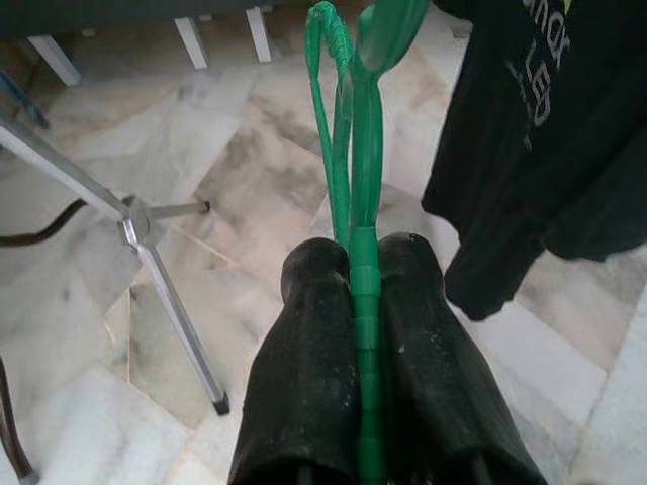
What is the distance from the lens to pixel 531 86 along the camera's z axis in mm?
407

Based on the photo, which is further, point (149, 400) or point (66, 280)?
point (66, 280)

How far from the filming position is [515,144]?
17.96 inches

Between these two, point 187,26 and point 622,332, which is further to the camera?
point 187,26

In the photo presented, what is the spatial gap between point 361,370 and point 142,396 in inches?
31.42

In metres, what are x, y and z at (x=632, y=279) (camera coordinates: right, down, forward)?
(0.580, 0.061, 0.764)

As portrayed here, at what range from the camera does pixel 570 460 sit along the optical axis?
2.073 feet

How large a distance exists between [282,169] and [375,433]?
3.080ft

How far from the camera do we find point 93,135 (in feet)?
3.548

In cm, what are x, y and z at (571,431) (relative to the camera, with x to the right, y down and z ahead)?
(39.5, 29.8, 65.0)

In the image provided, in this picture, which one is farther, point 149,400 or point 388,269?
point 149,400

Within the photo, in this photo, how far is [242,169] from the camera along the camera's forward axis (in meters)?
0.982

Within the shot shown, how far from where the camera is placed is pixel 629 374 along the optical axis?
2.245 ft

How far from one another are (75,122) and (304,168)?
68.3cm

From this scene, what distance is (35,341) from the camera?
817 millimetres

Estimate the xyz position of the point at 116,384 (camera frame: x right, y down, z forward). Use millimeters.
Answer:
(-394, 259, 757)

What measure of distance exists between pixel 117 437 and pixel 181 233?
416mm

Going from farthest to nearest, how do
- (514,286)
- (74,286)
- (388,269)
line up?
(74,286) → (514,286) → (388,269)

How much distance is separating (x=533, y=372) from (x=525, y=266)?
28.8cm

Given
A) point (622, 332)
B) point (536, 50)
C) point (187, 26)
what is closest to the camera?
point (536, 50)

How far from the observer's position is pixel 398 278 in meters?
0.078

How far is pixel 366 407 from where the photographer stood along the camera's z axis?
6.5cm

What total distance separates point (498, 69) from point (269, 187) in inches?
23.66
